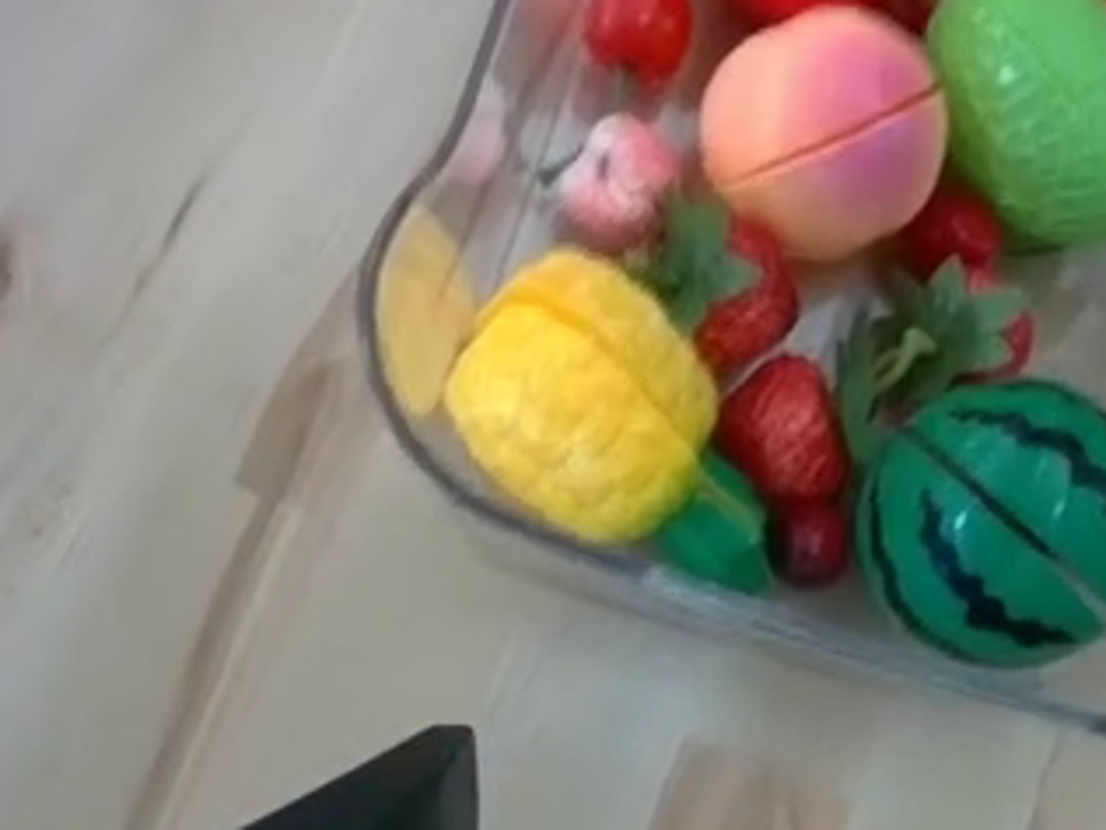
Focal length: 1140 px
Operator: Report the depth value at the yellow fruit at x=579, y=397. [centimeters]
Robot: 21.3 cm
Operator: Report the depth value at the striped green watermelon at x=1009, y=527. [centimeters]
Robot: 22.1 cm
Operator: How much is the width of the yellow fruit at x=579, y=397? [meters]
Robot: 0.052 m
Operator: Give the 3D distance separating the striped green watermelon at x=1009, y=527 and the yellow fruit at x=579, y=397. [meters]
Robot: 0.087 m
